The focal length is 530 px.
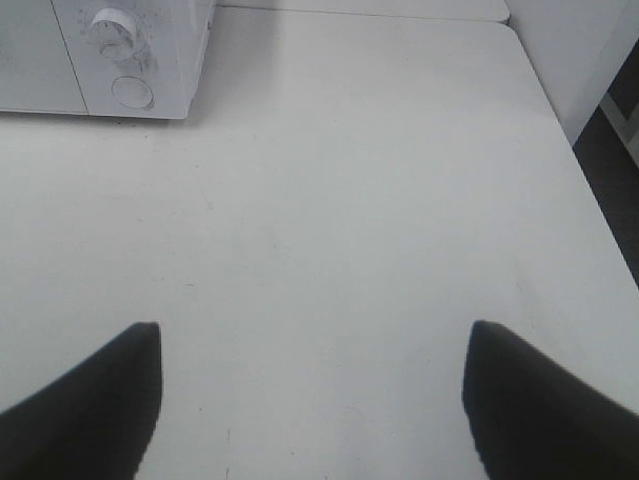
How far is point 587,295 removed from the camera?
43.6cm

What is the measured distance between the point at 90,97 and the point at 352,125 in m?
0.253

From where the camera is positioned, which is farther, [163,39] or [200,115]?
[200,115]

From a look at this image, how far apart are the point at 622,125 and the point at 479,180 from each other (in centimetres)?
142.1

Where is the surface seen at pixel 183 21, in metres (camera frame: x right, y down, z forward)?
(-0.119, -0.192, 0.459)

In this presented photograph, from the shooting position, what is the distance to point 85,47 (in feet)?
1.446

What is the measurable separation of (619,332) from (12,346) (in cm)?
45.1

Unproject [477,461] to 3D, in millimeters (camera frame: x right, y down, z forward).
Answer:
(102, 143, 349)

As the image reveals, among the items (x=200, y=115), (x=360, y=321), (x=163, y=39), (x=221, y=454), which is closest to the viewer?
(x=221, y=454)

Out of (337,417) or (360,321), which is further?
(360,321)

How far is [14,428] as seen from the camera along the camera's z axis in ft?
0.246

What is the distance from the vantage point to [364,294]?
1.374 ft

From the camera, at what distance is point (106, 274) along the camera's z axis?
0.414 metres

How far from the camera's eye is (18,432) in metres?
0.074

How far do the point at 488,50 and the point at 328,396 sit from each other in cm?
48.9

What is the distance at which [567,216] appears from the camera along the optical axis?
0.488 meters

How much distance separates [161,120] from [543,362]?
0.492 m

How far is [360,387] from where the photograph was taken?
0.372m

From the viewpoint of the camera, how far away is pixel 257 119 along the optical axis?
537mm

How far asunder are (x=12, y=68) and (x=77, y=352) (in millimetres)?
262

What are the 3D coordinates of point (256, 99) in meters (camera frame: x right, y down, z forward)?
(-0.067, -0.150, 0.557)

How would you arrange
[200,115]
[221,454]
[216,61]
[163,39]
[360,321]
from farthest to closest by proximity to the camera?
1. [216,61]
2. [200,115]
3. [163,39]
4. [360,321]
5. [221,454]

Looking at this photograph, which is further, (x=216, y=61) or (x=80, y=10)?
(x=216, y=61)
